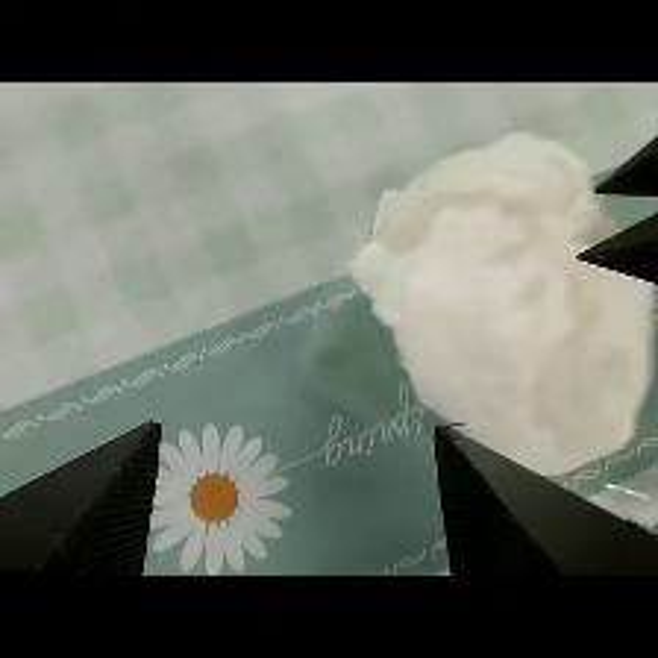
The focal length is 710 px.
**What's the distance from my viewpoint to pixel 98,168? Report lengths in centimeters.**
It's 58.9 cm away.

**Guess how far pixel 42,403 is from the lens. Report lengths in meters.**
About 0.549 m.

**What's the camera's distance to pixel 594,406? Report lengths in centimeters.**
Depth: 61.7 cm.

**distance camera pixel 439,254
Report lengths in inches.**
Maybe 24.4 in.

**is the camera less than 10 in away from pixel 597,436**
no

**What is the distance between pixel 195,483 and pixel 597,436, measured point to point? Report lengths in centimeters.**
Around 34.6 cm, point to point.

